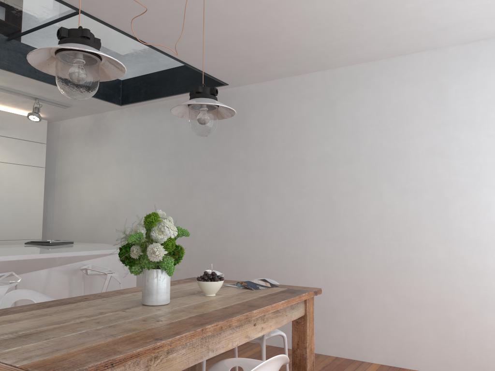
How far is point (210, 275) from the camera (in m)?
2.24
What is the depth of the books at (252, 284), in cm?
262.9
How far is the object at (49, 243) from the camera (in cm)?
417.8
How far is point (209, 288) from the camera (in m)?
2.24
